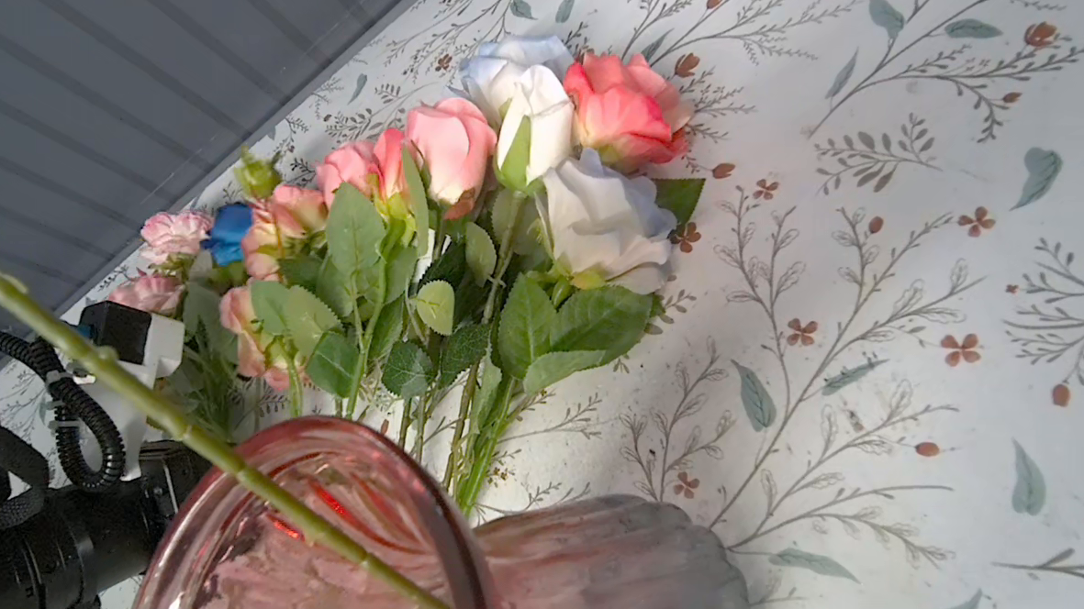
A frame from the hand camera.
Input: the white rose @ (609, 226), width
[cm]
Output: Looks like 6.4 centimetres.
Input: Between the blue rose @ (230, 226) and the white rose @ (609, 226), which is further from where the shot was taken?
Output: Looks like the blue rose.
